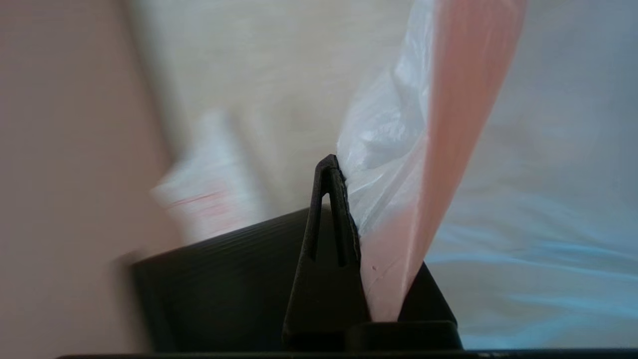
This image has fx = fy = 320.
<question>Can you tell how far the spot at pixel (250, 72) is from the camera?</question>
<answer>60.8 centimeters</answer>
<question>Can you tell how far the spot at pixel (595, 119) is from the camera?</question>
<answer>22.5 centimeters</answer>
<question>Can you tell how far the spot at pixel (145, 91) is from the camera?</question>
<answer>93.4 centimeters</answer>
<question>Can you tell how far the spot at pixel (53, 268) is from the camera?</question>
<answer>74.7 centimeters</answer>
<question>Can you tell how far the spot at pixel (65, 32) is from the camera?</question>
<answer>82.8 centimeters</answer>
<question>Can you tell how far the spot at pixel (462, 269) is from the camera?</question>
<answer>33.0 centimeters</answer>
